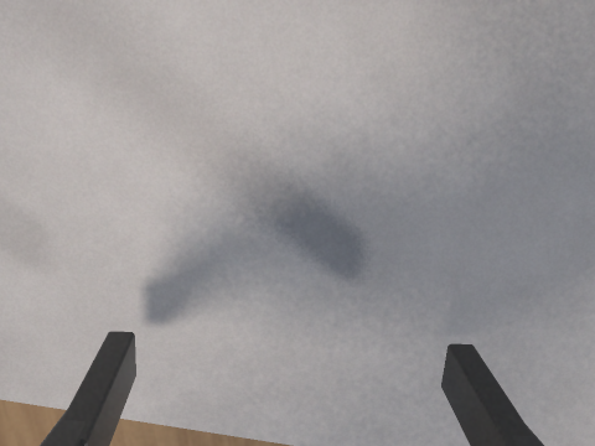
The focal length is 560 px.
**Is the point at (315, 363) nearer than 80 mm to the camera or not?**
no

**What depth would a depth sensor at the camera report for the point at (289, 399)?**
181 mm

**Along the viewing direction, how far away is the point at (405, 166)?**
156 mm

